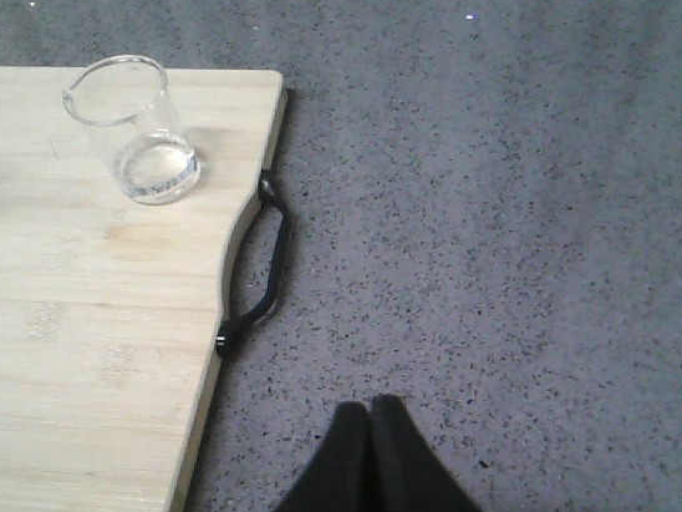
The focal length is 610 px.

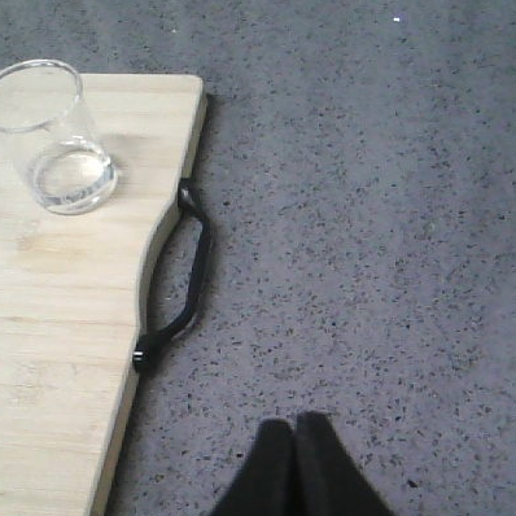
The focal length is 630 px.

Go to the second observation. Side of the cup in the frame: left.
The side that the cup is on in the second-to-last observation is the left.
